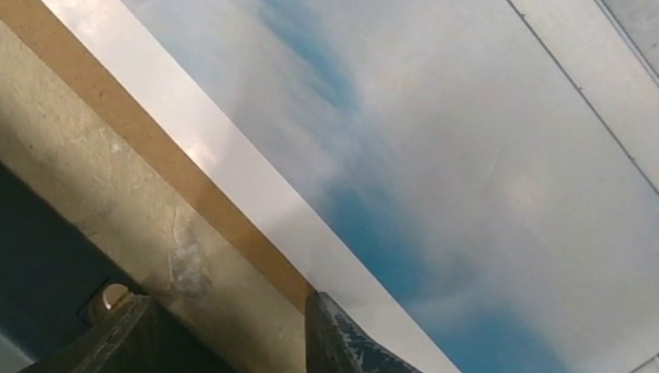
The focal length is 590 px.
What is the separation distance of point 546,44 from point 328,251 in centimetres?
6.7

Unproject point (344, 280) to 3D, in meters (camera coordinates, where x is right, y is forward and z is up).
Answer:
(0.003, 0.152, -0.024)

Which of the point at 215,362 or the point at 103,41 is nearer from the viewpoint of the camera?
the point at 103,41

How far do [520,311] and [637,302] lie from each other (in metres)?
0.03

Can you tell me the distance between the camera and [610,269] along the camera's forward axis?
13.9cm

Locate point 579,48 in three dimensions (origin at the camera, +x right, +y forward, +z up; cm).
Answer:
(4.8, 12.2, 2.7)

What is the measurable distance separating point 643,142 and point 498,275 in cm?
4.2

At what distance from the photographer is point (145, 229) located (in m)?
0.16

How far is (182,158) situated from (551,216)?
0.09m

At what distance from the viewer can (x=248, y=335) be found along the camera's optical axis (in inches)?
6.51

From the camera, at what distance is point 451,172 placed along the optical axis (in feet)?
0.45

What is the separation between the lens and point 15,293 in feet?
0.43

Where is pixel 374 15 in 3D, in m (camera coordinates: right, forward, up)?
(0.009, 0.125, 0.035)

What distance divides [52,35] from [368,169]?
0.272 feet

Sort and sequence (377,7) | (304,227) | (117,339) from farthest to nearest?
(304,227) > (377,7) > (117,339)

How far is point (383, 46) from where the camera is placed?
12.7 centimetres

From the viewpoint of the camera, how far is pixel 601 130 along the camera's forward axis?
12.7 cm

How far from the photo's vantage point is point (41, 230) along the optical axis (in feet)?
0.49

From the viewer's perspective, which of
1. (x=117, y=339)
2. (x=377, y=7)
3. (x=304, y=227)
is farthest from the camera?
(x=304, y=227)

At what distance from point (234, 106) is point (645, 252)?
0.318 ft

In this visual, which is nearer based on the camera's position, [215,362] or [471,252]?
[471,252]

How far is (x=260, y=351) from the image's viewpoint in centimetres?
16.7

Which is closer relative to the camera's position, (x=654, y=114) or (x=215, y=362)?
(x=654, y=114)
